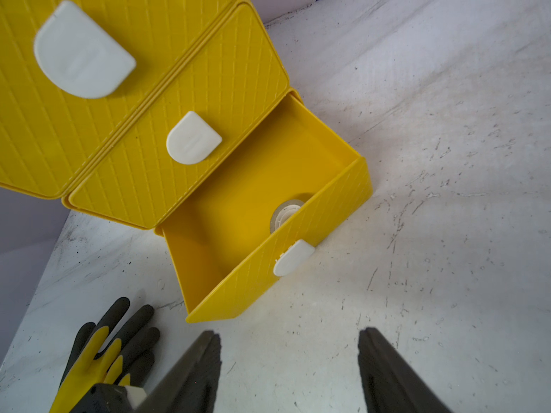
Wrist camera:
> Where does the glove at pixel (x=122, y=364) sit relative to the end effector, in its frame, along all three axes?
Travel 17.9 centimetres left, 17.1 centimetres down and 9.4 centimetres forward.
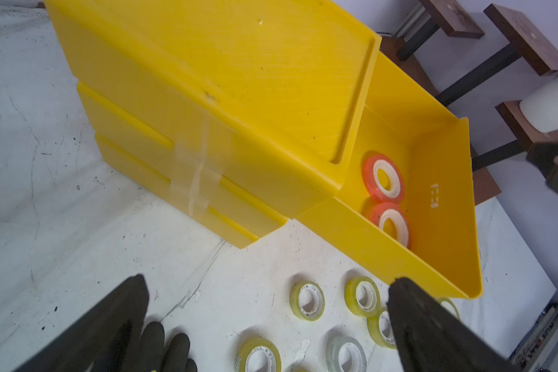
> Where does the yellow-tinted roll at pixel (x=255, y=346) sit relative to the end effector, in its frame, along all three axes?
Travel 1.7 centimetres left, 22.1 centimetres down and 9.5 centimetres forward.
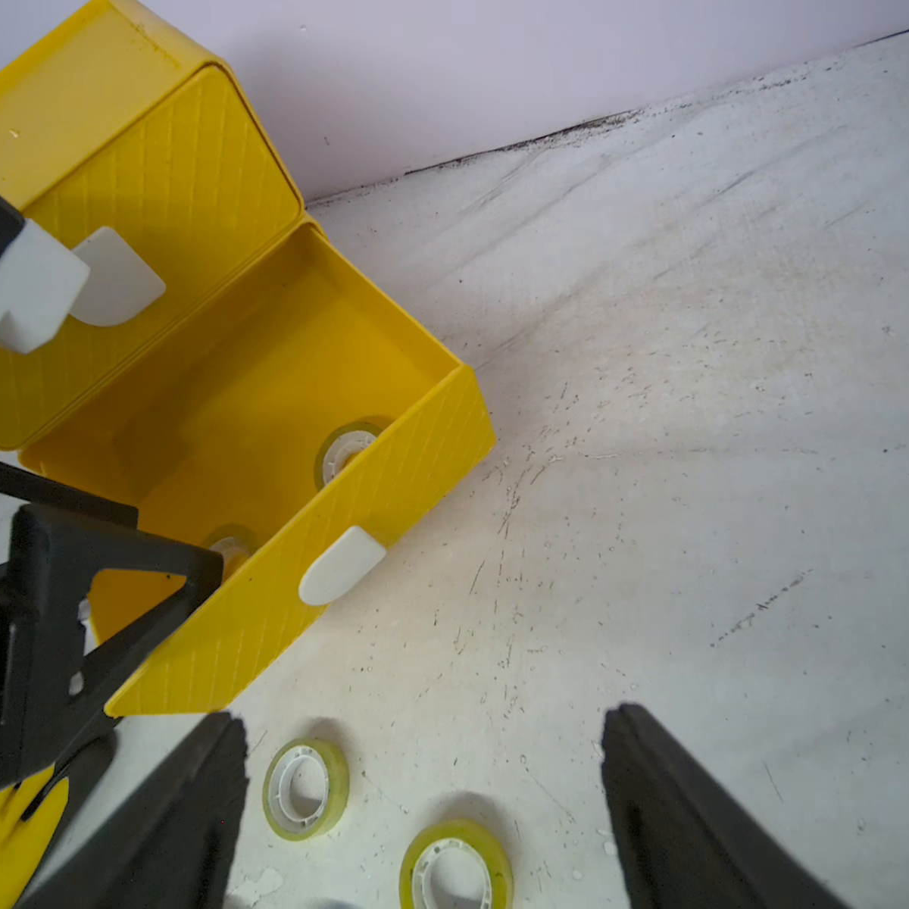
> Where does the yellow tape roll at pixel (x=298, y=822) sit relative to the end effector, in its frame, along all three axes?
Travel 6.3 centimetres left, 19.2 centimetres down and 9.0 centimetres forward.
